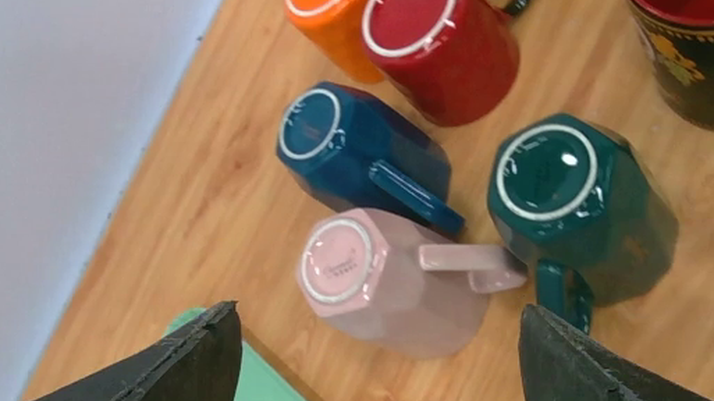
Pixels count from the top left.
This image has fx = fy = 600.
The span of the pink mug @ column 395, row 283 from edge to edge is 7 centimetres.
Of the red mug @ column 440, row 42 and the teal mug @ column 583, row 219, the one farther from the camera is the red mug.
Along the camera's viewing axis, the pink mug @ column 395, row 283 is 32 centimetres out.
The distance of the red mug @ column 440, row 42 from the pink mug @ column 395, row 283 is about 16 centimetres.
